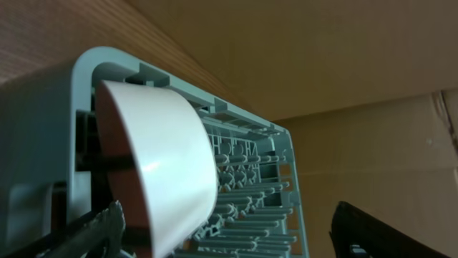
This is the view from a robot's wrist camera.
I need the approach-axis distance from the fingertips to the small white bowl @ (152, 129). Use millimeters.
26mm

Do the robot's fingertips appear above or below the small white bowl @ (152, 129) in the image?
below

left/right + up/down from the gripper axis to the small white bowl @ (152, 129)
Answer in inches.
1.4in left; 1.0in up

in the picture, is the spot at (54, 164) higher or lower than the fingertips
higher

